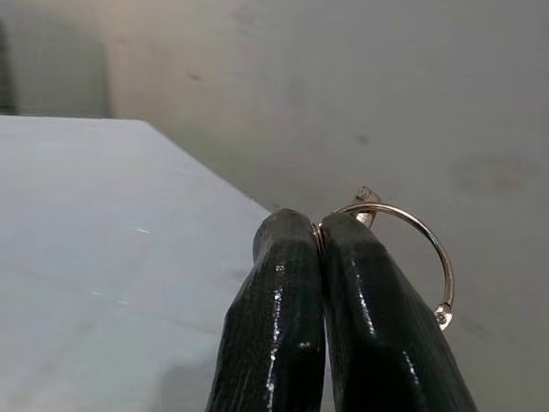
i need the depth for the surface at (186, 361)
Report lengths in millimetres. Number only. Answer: 242
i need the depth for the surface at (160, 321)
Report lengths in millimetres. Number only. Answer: 273
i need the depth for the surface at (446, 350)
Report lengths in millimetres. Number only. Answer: 60
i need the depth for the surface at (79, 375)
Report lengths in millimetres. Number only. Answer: 223
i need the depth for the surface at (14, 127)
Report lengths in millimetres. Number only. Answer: 874
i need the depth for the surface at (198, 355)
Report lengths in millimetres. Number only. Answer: 248
